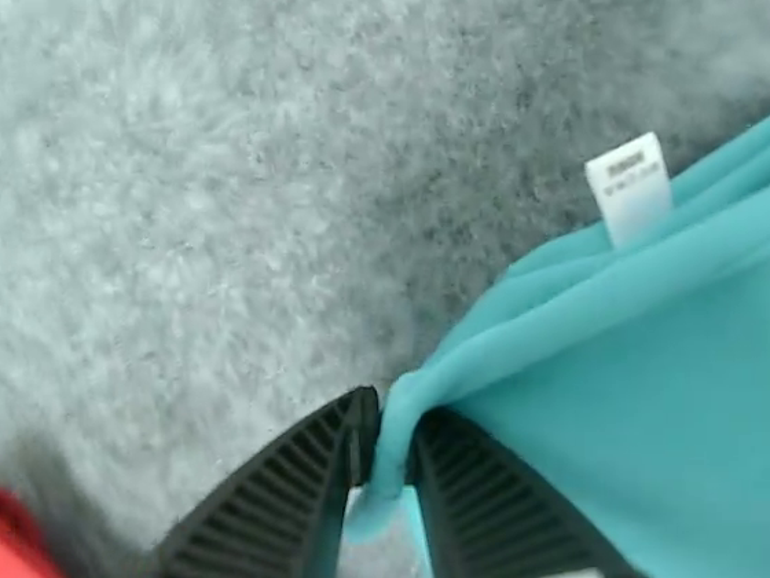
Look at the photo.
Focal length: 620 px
> Compute the norm of the vector from the teal shirt at x=668, y=387 to the small white tag at x=627, y=185.
Around 4 centimeters
> Quick one: is the small white tag under 3 centimeters wide?
Yes
